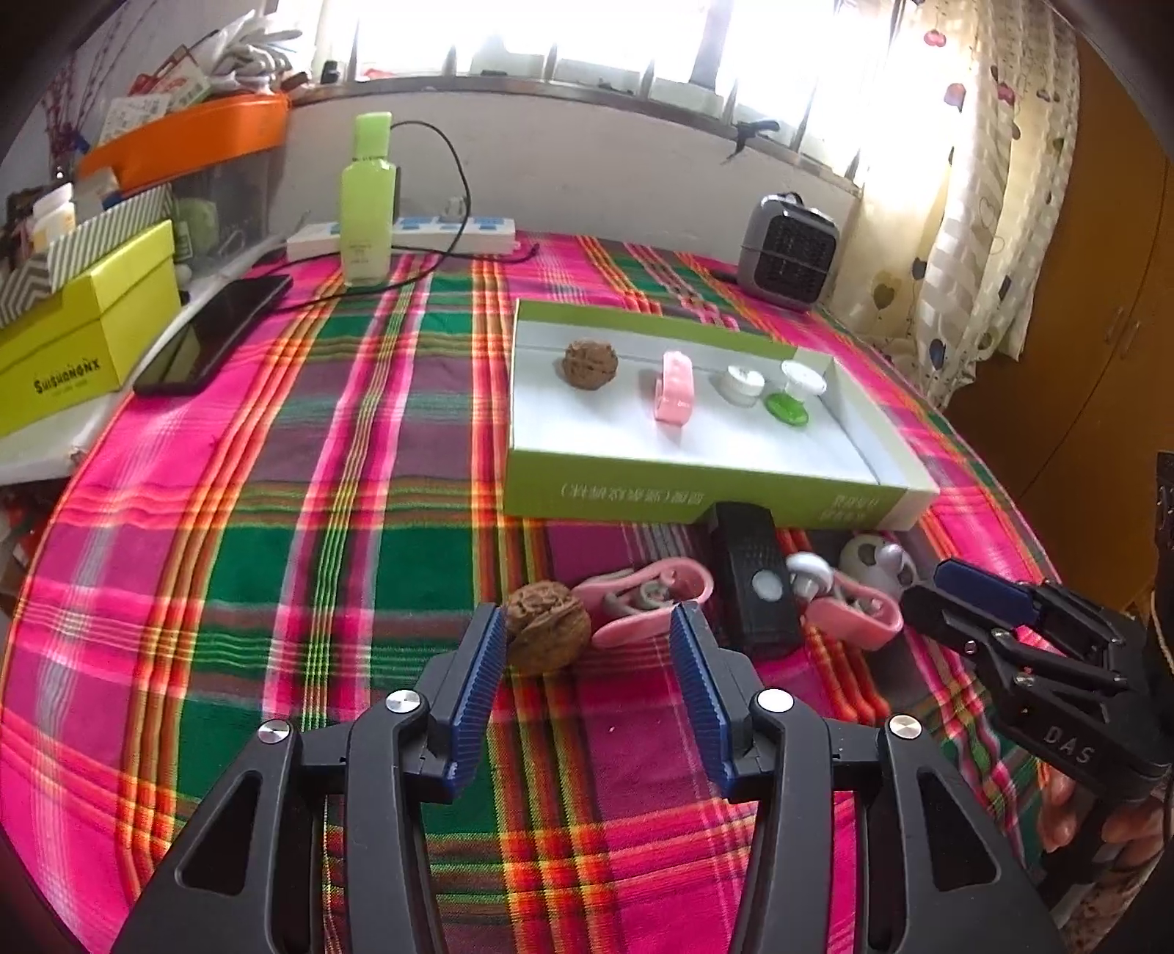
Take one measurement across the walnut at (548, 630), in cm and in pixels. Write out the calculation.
Real size ≈ 2.8 cm
Opposite edges: (546, 581), (550, 670)
Size in the image = √((550 − 546)² + (670 − 581)²) = 89 px
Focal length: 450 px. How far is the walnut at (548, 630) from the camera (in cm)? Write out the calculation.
Distance = focal length × real size ÷ size in the image = 450 × 2.8 ÷ 89 = 14.2 cm
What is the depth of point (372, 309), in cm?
29.3
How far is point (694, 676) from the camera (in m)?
0.09
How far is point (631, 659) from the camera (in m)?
0.15
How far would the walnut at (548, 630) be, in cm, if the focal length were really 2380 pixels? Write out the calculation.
Distance = focal length × real size ÷ size in the image = 2380 × 2.8 ÷ 89 = 74.9 cm
